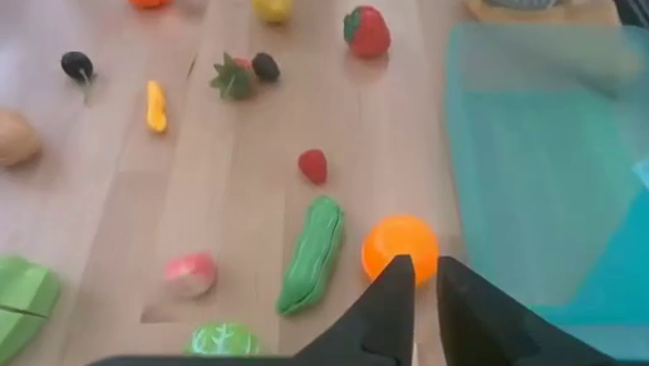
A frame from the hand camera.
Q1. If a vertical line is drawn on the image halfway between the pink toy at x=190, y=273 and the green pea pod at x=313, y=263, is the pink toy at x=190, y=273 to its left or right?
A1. Left

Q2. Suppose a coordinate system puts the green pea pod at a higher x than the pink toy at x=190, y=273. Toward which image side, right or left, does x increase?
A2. Right

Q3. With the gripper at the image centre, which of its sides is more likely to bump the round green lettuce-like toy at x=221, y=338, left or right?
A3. Left

